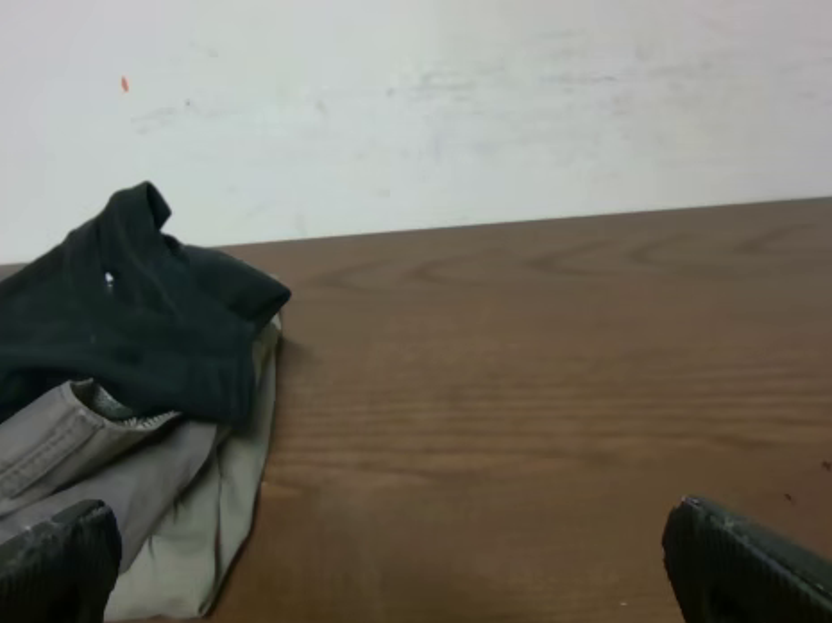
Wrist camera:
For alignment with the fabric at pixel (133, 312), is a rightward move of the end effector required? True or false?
false
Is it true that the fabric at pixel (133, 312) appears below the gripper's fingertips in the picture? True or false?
False.
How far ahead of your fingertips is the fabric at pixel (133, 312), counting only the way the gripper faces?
About 0.201 metres.
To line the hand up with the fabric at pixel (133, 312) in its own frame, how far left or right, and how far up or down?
0.135 metres to the left, then 0.055 metres down.
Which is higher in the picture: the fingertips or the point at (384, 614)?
The fingertips.
